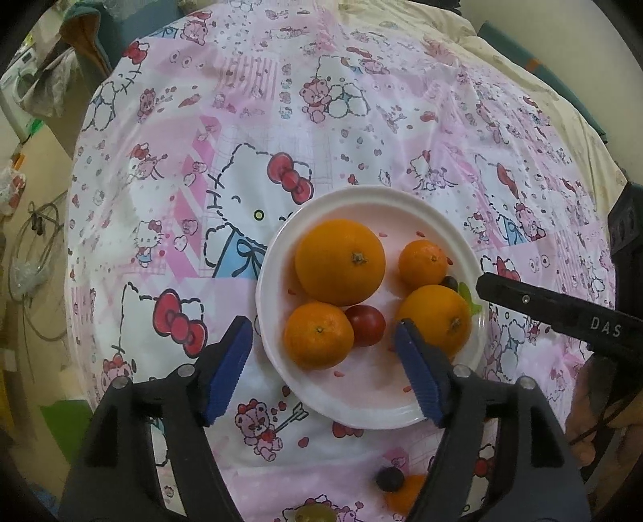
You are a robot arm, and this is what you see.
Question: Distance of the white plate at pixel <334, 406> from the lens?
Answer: ~0.145 metres.

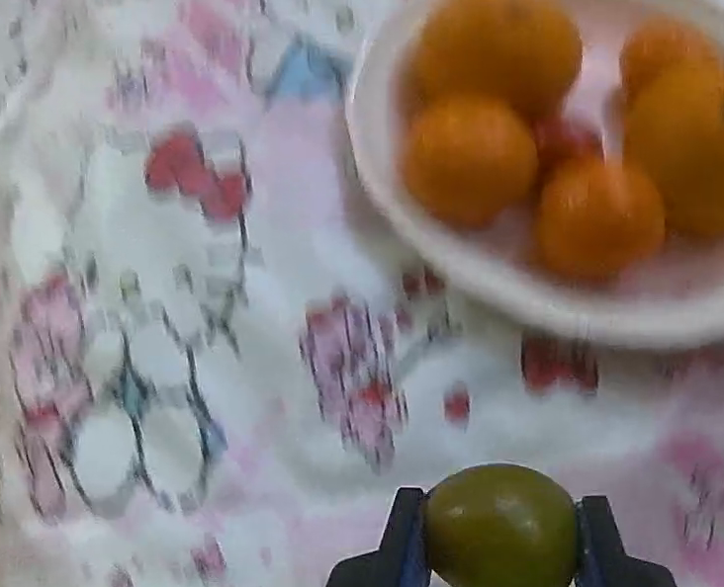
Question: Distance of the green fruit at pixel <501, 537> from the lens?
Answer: ~0.096 metres.

